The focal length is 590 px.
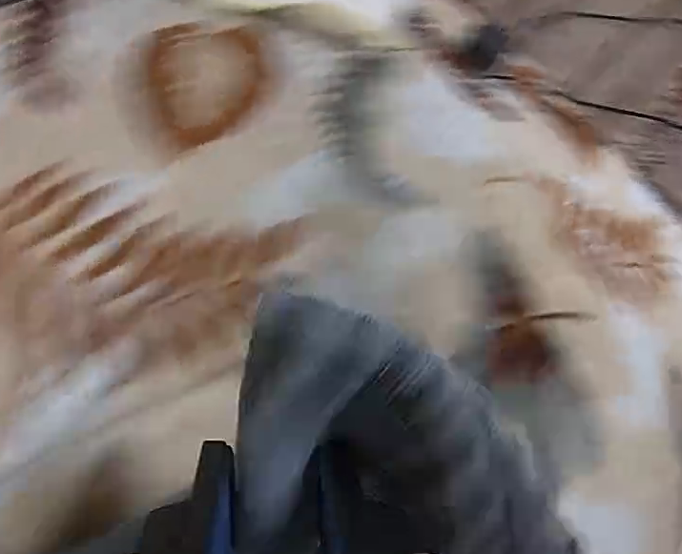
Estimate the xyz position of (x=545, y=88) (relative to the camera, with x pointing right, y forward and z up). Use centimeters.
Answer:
(21.8, 57.2, 19.9)

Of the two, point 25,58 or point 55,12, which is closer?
point 25,58

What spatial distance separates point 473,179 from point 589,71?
0.28 meters

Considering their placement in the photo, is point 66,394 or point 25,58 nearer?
point 66,394

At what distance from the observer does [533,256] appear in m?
0.37

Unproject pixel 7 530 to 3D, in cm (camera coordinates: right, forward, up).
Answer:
(-11.2, 16.3, -8.6)

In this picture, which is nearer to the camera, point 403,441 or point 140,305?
point 403,441

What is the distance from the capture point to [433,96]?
1.505 feet

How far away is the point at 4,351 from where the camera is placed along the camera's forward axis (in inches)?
8.07

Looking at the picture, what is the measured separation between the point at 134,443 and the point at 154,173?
0.15 m

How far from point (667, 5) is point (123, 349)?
62.7cm

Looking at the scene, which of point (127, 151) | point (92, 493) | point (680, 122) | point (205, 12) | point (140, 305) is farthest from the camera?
point (680, 122)

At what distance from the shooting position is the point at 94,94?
0.32 m

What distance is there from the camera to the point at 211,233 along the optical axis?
11.17 inches

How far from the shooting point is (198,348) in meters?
0.24

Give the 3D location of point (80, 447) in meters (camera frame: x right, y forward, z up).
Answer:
(-0.094, 0.193, -0.062)

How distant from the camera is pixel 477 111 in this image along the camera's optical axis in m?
0.47

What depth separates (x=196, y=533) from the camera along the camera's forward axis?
8.3cm

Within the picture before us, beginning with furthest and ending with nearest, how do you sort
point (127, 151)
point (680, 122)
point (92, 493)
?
point (680, 122) > point (127, 151) > point (92, 493)

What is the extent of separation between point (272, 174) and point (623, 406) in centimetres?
25.0

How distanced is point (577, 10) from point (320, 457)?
2.036 ft

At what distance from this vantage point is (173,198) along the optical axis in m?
0.29

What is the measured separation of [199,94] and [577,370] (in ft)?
0.95
